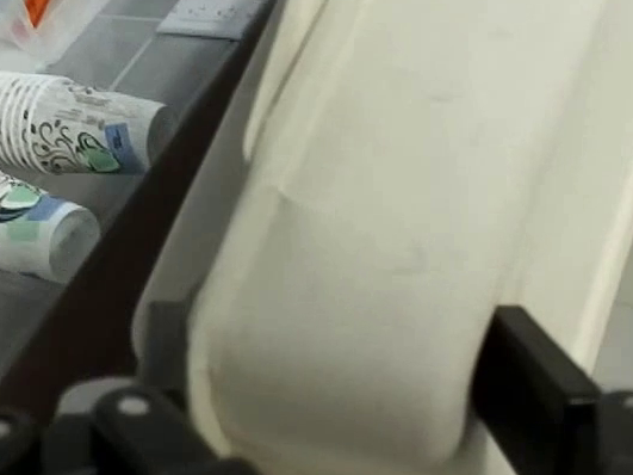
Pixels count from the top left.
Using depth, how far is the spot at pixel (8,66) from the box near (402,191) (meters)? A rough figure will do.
0.95 meters
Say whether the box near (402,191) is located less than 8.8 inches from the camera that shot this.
Yes
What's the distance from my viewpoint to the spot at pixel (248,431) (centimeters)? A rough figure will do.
15 centimeters
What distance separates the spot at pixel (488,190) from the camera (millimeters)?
160 millimeters
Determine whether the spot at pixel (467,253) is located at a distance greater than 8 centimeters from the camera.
Yes
